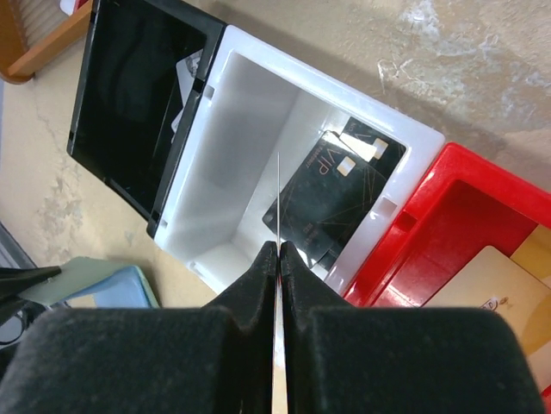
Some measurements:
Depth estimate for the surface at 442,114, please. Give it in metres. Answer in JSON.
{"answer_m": 0.194}
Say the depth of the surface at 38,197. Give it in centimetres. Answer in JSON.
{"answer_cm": 48.5}
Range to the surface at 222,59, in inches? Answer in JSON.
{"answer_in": 6.9}
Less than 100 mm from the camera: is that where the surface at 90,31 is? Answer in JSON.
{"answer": false}
